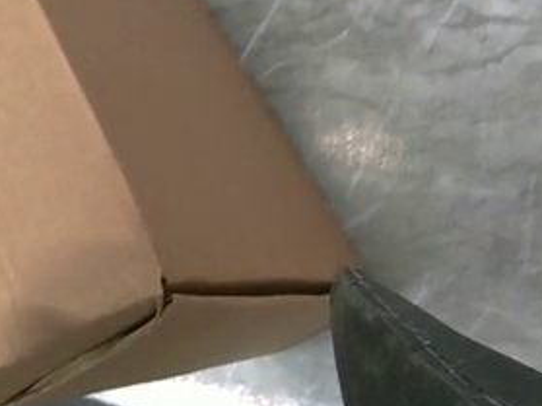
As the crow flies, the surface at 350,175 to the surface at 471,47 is 7.4cm.
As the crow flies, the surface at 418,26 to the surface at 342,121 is 5.2cm.
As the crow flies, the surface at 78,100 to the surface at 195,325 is 6.1cm.
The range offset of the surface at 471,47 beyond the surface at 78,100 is 17.0cm.
